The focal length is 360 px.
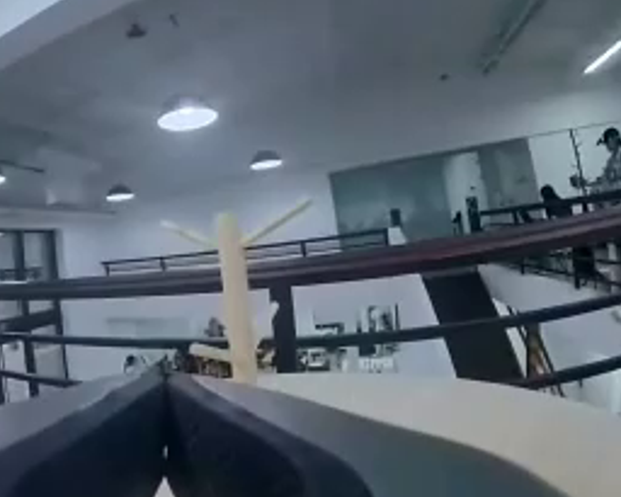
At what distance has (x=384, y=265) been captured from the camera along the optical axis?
1.003 metres

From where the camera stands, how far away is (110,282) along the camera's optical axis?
1111mm

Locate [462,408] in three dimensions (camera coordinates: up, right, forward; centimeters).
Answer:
(-26.1, 25.9, 62.0)

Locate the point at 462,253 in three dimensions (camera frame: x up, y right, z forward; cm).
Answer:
(-1.7, 38.9, 98.3)

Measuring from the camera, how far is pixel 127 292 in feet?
3.612

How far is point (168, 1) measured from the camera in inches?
99.49

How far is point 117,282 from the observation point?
1105mm

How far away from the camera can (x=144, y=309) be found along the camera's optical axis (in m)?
6.539

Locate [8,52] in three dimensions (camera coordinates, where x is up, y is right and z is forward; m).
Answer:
(0.916, -1.347, 1.148)

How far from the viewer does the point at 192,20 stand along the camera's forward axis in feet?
9.522

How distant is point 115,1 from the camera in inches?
44.16

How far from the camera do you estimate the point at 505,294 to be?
5.265 metres
